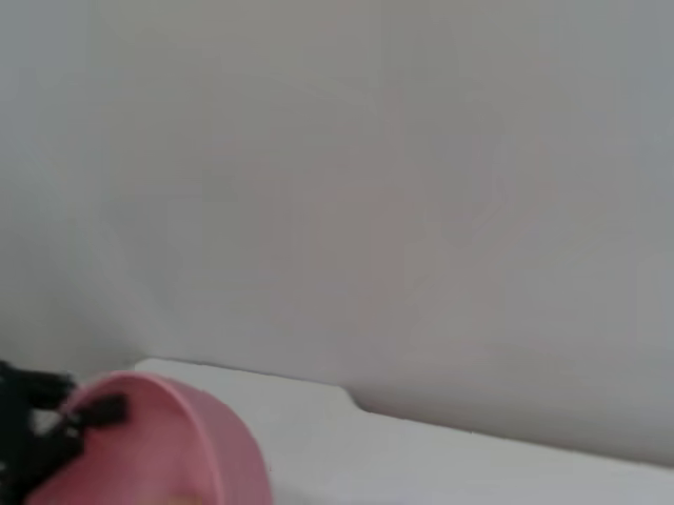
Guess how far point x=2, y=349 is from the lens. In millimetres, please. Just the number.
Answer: 918
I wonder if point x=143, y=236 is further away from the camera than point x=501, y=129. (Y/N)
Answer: Y.
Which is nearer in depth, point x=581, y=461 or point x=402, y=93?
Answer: point x=402, y=93
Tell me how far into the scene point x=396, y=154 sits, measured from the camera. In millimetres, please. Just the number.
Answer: 378
